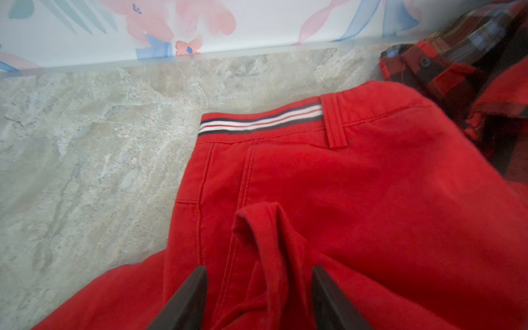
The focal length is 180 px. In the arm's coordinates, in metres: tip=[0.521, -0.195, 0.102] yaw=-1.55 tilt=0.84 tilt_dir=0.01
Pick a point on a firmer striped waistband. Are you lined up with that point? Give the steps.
Firmer striped waistband: pixel (257, 123)
Going straight down, the gripper lands at: (257, 261)
Offset right in the picture ≈ 0.000 m
Offset up in the picture ≈ 0.110 m
Picture right, in the arm's axes = (cos(yaw), sin(yaw)) = (cos(-1.55), sin(-1.55)) = (0.021, -1.000)
Picture up, in the arm's axes = (-sin(yaw), cos(yaw)) = (1.000, 0.021)
Move = offset right × picture right + offset up × picture up = 0.000 × (0.021, -1.000) + 0.110 × (1.000, 0.021) = (0.110, 0.002) m
Goal = tip + move = (0.521, -0.195) + (0.110, 0.002) = (0.631, -0.193) m
Length of the move = √(0.110² + 0.002²) = 0.110 m
Lined up (within 0.02 m)? 0.110 ≥ 0.02, so no
